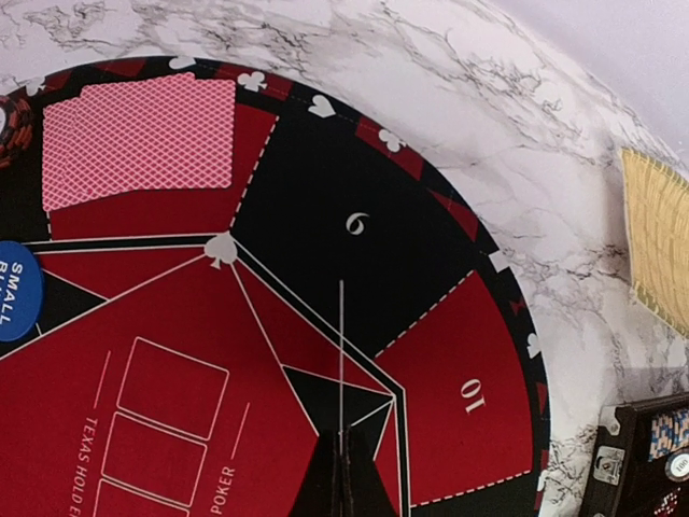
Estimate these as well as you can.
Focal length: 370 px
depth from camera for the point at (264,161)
17.9 cm
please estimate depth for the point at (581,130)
26.2 cm
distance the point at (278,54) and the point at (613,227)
28.8 cm
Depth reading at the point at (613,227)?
25.2 cm
